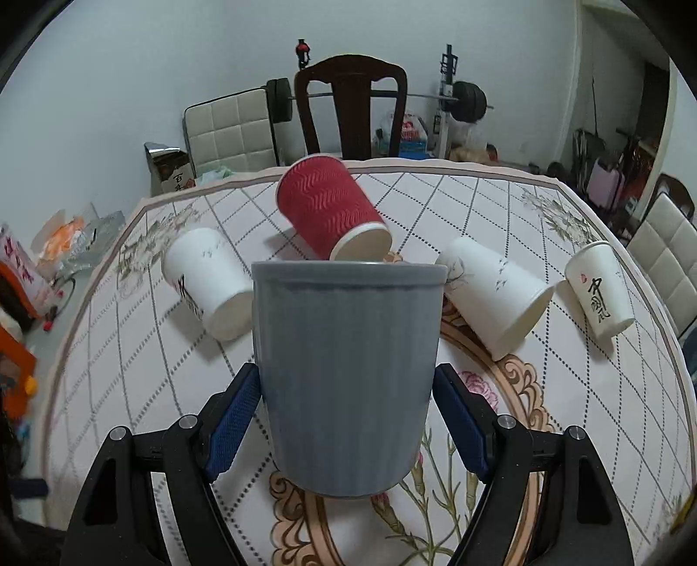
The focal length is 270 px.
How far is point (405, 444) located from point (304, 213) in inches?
8.04

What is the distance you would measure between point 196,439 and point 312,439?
0.141 feet

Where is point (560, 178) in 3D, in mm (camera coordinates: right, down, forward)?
(2181, -1192, 1882)

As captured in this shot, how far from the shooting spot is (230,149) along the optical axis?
984 mm

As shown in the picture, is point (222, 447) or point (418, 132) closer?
point (222, 447)

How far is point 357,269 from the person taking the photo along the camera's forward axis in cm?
7.8

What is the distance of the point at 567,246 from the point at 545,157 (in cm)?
289.1

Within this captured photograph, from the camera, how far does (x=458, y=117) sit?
1486 millimetres

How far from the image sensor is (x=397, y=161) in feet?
1.38

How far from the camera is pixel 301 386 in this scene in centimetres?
8.6

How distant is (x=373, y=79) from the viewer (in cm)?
76.0

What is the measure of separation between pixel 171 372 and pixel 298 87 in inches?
38.36

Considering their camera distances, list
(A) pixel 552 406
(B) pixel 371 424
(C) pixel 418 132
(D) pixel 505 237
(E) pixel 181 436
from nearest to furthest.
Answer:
(E) pixel 181 436, (B) pixel 371 424, (A) pixel 552 406, (D) pixel 505 237, (C) pixel 418 132

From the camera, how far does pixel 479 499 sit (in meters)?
0.13

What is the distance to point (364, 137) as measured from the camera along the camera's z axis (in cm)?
91.2

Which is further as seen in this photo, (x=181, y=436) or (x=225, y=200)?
(x=225, y=200)

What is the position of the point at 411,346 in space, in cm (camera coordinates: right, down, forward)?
(2.2, 1.7, 8.7)

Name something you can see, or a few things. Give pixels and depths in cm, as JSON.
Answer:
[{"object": "grey ribbed cup", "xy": [348, 375], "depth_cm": 8.3}, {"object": "red ribbed cup", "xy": [331, 213], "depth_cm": 22.0}, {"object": "chair", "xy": [350, 109], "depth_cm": 83.5}]
